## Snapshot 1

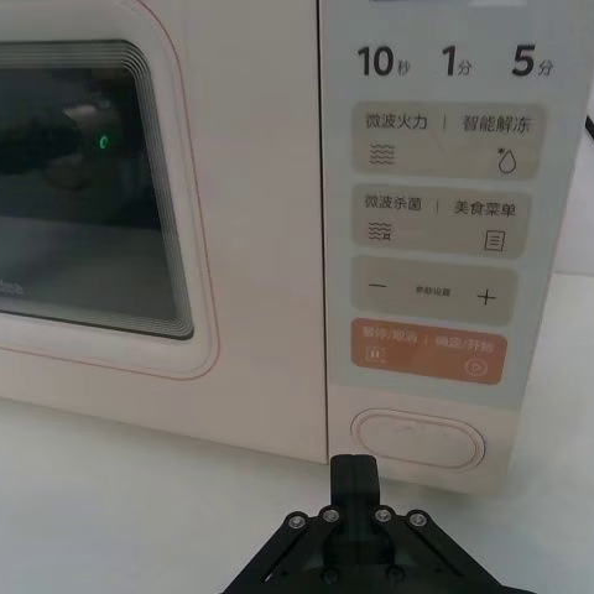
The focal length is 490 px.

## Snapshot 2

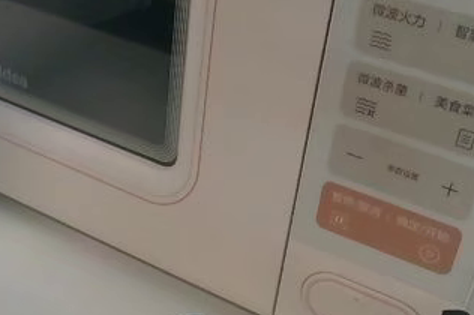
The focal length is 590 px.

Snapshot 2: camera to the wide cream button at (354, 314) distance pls The wide cream button at (354, 314) sits about 26.3 centimeters away.
